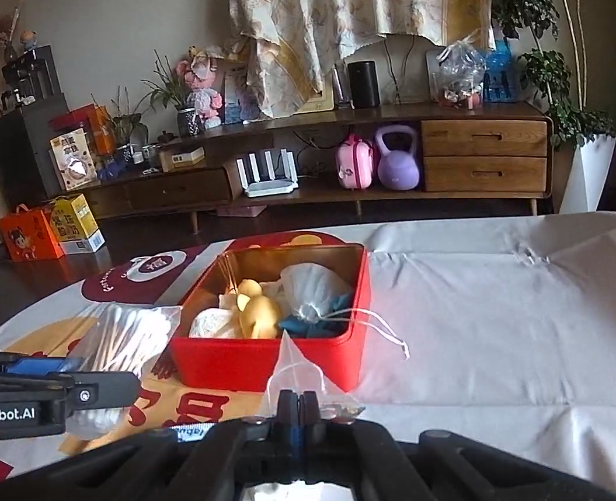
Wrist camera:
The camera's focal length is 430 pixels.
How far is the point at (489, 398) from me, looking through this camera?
334 millimeters
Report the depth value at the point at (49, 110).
2134 millimeters
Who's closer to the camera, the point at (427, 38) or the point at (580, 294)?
the point at (580, 294)
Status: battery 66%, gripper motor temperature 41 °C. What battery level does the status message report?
The battery level is reported as 66%.
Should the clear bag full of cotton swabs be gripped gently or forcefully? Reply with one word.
Gently
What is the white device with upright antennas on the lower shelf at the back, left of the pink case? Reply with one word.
Router
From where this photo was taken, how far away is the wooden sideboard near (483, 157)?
1547 millimeters
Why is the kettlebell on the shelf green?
It isn't green; it's purple.
